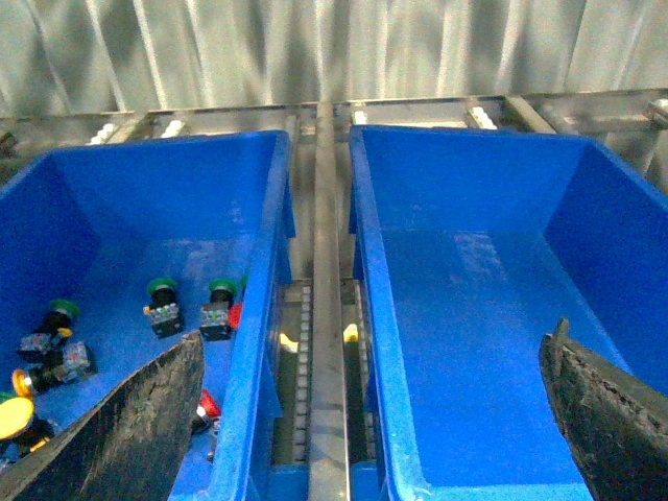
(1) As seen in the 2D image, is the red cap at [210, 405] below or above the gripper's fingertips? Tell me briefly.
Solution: In the 2D image, the red cap at [210, 405] is below the gripper's fingertips.
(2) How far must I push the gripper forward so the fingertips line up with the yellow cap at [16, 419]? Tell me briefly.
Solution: 15.5 cm forward.
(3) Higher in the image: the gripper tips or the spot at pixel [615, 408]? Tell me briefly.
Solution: The gripper tips are higher in the image.
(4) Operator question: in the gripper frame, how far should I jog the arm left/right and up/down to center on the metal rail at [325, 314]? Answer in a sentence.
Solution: The gripper should go 2.1 cm left and 25.3 cm down.
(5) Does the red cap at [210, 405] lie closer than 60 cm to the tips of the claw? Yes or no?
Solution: yes
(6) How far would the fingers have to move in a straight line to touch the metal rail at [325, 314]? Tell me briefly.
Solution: Looks like 42.1 cm.
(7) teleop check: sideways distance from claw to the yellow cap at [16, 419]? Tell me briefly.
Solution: About 27.7 cm left, I think.
